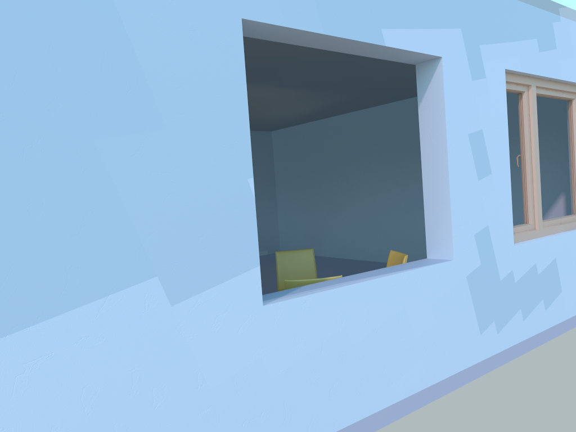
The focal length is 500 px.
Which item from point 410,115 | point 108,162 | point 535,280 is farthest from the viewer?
point 410,115

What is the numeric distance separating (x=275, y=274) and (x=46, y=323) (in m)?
5.94

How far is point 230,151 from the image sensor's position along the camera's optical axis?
6.98 ft

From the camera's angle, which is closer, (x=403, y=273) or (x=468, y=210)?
(x=403, y=273)

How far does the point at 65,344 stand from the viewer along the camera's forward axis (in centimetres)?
171

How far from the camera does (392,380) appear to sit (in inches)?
109

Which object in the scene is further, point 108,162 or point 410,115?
point 410,115

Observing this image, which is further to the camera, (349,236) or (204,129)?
(349,236)

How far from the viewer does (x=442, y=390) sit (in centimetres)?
305

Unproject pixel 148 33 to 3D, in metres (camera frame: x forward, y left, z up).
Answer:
(1.90, 0.53, 0.70)

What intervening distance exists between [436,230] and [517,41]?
1613mm

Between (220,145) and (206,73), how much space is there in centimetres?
30

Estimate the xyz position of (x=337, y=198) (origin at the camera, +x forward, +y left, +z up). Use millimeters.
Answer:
(8732, -871, 310)

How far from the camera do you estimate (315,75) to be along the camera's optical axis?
559 cm

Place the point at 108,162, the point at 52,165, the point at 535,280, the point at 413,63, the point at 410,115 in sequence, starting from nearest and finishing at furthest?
1. the point at 52,165
2. the point at 108,162
3. the point at 413,63
4. the point at 535,280
5. the point at 410,115

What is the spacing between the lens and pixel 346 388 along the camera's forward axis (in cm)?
254

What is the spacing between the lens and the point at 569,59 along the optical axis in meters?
4.21

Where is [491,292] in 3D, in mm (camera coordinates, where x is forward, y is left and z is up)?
(3410, -1394, -521)

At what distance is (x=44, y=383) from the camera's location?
167 centimetres

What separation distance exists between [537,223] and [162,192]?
320 centimetres

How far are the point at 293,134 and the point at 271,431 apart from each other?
7837 millimetres

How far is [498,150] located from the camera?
3478 millimetres

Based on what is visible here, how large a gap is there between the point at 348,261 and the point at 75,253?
6.84 m
